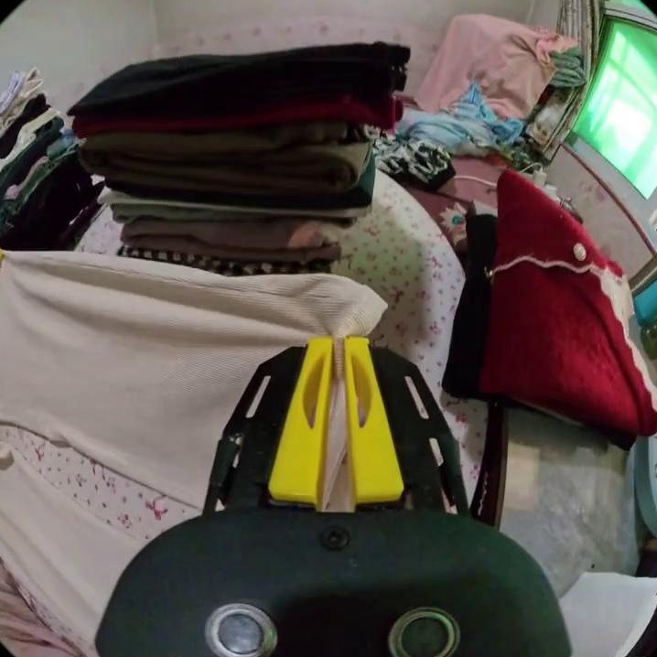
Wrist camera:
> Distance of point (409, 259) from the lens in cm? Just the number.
39.7
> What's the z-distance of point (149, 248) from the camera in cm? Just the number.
32.4
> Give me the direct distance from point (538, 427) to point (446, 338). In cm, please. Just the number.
17.1
